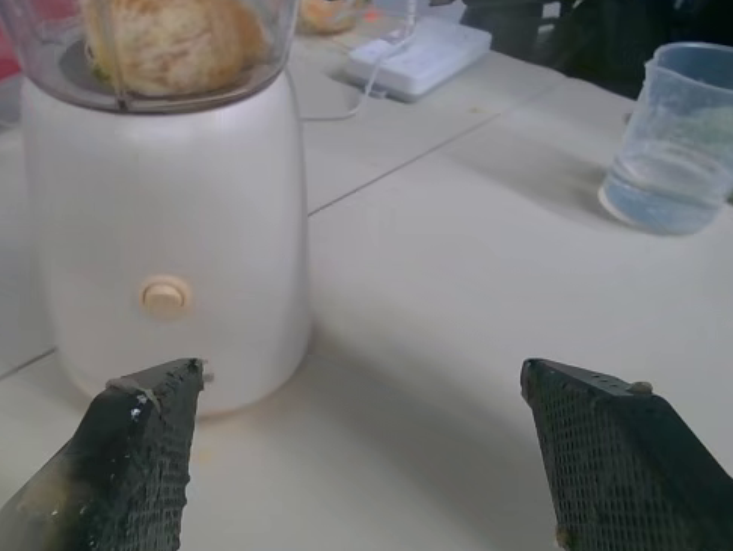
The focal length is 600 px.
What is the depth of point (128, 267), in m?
0.238
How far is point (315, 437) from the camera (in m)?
0.289
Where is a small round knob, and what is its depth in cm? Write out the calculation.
Location: (168, 293)
Edge pixels: (141, 294), (189, 300)
Apparent span = sqrt((189 - 141)**2 + (300 - 294)**2) = 48 px
True span ~ 2.0 cm
Distance from the camera = focal length * true span / apparent span = 600 * 2.0 / 48 = 25.0 cm
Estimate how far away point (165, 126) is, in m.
0.211
